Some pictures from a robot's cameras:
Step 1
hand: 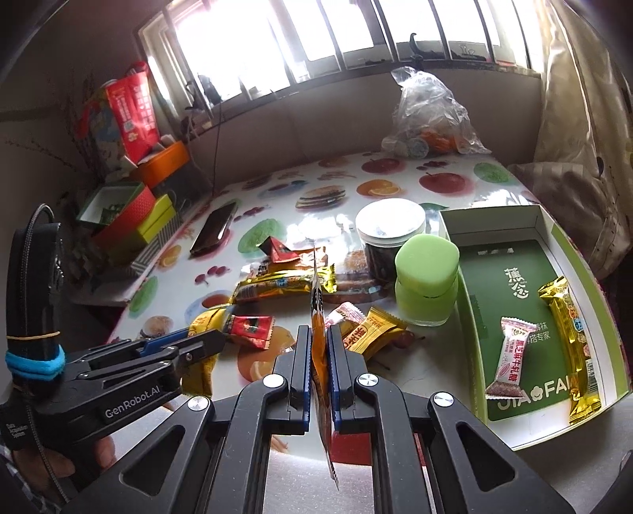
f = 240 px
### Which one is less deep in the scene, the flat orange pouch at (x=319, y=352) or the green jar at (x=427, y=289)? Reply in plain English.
It's the flat orange pouch.

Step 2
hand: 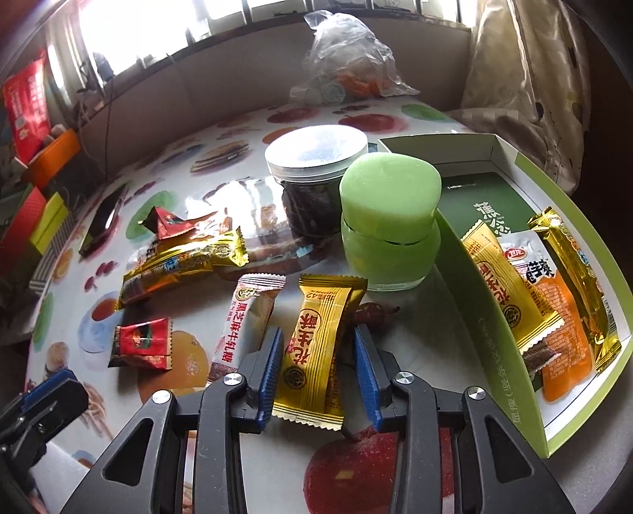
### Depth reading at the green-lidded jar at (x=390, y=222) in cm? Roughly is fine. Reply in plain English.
10 centimetres, roughly.

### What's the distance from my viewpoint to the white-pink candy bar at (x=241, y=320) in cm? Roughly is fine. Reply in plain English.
The white-pink candy bar at (x=241, y=320) sits about 12 centimetres away.

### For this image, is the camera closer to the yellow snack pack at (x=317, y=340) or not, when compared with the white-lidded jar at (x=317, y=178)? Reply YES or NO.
YES.

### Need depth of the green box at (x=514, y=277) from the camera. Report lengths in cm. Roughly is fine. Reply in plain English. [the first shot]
I'd say 19 centimetres.

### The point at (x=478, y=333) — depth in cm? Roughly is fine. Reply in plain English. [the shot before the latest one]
Close to 17 centimetres.

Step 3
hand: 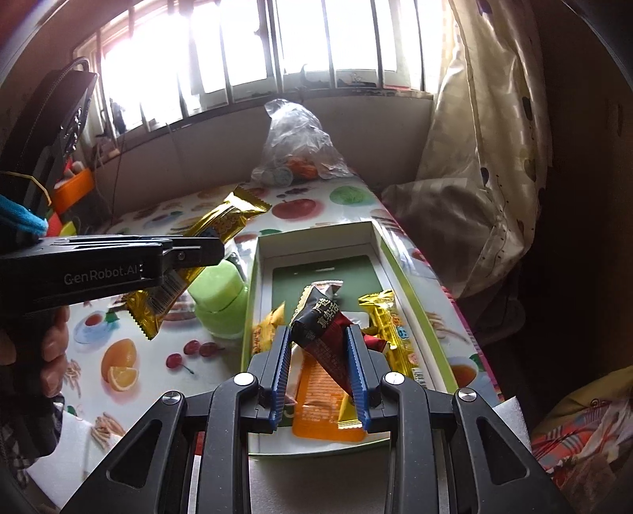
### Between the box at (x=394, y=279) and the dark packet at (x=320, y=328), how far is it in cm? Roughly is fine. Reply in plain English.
Roughly 16 centimetres in a straight line.

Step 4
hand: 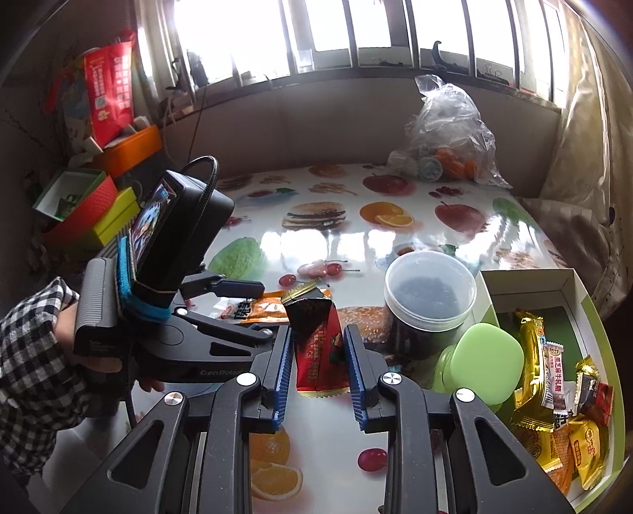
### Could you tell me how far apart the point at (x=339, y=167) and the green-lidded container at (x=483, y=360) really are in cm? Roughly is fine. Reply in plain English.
It comes to 47 centimetres.

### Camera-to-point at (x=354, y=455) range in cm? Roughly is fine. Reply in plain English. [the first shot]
Its depth is about 14 centimetres.

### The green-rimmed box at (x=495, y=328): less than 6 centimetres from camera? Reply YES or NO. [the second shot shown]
NO.

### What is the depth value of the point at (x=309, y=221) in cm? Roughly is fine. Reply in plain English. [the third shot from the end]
It's roughly 17 centimetres from the lens.

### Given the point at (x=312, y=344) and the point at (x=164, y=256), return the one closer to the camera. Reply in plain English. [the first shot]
The point at (x=312, y=344) is in front.

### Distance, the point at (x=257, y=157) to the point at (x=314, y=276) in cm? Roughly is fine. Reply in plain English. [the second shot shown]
It's about 22 centimetres.

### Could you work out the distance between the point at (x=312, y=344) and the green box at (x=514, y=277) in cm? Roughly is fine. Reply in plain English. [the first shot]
Around 22 centimetres, point to point.

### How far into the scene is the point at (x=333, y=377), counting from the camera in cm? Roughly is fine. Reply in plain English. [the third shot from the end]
10 centimetres from the camera.

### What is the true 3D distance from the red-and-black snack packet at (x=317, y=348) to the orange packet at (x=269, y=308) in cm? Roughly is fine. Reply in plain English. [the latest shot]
That's roughly 12 centimetres.

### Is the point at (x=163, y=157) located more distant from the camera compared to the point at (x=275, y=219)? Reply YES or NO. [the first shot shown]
YES.

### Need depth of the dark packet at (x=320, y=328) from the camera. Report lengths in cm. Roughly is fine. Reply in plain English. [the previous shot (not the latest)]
11 centimetres from the camera.

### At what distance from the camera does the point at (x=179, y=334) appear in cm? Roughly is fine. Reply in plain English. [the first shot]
Roughly 17 centimetres.

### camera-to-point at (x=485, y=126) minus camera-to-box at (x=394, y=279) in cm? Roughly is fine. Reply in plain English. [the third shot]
14 centimetres behind.

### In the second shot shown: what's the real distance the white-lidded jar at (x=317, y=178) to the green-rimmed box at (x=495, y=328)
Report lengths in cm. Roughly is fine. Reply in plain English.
About 12 centimetres.

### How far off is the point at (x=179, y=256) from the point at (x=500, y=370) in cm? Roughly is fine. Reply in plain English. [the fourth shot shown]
Around 18 centimetres.

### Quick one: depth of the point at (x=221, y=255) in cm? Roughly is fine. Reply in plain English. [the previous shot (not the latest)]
It's 16 centimetres away.

